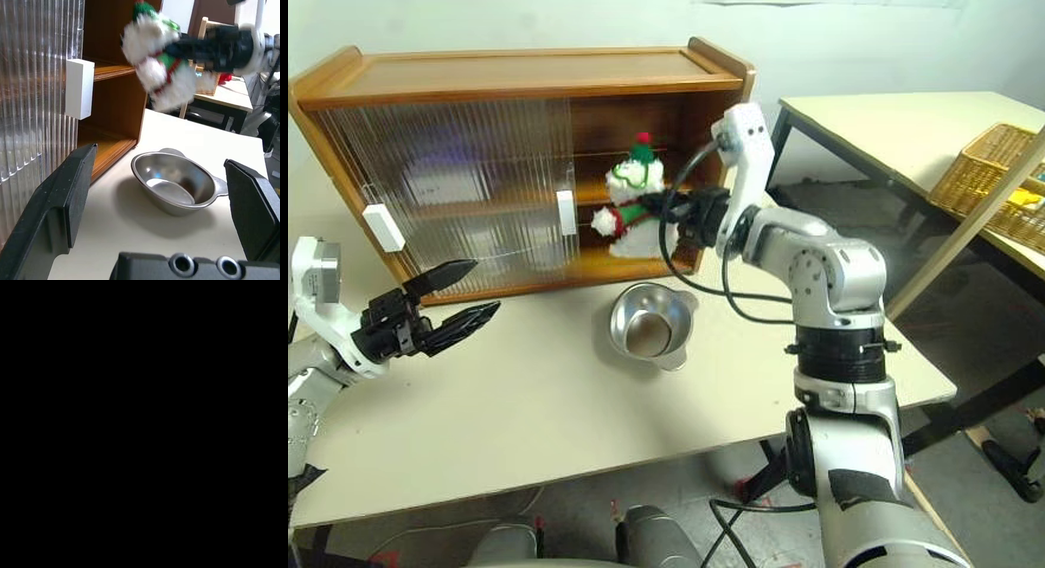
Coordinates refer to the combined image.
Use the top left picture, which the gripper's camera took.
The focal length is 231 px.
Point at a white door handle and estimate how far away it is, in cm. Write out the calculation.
Pixel: (79, 88)
Edges: (65, 88), (92, 89)
Apparent size = sqrt((92 - 65)^2 + (89 - 88)^2) = 27 px
Real size ≈ 2.4 cm
Depth = focal length * real size / apparent size = 231 * 2.4 / 27 = 20.5 cm
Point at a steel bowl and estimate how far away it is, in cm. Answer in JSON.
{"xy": [177, 184], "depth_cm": 40.1}
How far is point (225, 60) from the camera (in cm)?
28.0
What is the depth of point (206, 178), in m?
0.371
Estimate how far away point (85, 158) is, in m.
0.088
